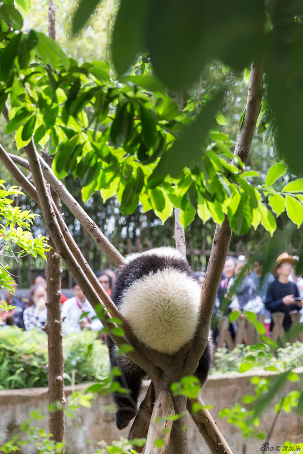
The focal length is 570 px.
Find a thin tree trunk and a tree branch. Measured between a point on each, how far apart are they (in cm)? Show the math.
Thin tree trunk: at (53, 311), depth ≈ 498.4 cm
Tree branch: at (226, 229), depth ≈ 361.4 cm
Gap in the image plane ≈ 150.5 cm
Depth gap = 498.4 - 361.4 = 137.0 cm
Straight-line distance = √(gap in the image plane² + depth gap²) = √(150.5² + 137.0²) = 203.5 cm
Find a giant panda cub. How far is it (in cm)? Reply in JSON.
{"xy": [155, 316], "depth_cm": 385.4}
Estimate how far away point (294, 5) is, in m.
2.02
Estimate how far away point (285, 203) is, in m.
3.22
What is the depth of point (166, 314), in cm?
387.4
